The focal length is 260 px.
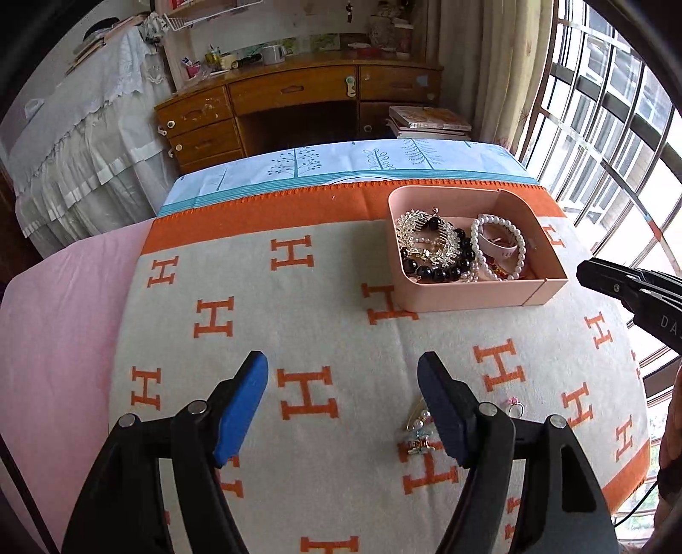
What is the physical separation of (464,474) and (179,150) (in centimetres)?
133.6

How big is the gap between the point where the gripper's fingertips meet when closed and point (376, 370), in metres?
0.088

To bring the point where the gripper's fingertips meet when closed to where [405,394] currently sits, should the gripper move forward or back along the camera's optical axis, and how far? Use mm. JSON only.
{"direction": "forward", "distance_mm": 63}

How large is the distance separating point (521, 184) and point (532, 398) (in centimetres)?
34.0

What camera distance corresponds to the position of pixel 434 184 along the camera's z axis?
329mm

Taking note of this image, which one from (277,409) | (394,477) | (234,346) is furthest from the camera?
(234,346)

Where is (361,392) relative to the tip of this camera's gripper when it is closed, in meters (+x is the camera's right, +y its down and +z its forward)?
(0.018, 0.048, 0.067)

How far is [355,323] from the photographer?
0.754 ft

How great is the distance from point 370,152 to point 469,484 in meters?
0.435

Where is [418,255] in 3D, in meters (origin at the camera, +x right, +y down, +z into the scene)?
(0.078, -0.034, 0.249)

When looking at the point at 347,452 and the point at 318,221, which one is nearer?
the point at 347,452

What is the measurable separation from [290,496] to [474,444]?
0.168m

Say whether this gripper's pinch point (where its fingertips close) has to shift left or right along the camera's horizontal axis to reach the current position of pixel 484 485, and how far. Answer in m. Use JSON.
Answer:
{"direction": "right", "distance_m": 0.035}

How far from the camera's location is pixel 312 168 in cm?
36.7

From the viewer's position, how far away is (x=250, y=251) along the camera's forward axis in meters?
0.282

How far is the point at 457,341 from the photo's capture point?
0.701 ft

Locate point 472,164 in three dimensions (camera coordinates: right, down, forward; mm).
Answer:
(224, -211, 366)

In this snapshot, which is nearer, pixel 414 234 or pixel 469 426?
pixel 469 426

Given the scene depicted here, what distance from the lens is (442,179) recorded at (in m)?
0.335

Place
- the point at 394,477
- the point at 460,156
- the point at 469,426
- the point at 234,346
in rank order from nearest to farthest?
the point at 469,426, the point at 394,477, the point at 234,346, the point at 460,156

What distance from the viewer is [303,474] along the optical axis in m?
0.164

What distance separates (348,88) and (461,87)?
0.436m

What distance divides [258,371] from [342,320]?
0.446ft

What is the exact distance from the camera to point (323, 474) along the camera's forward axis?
164mm

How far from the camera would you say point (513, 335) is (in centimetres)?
21.0

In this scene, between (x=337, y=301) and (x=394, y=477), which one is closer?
(x=394, y=477)

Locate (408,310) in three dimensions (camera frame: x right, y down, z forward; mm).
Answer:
(62, 19, 230)
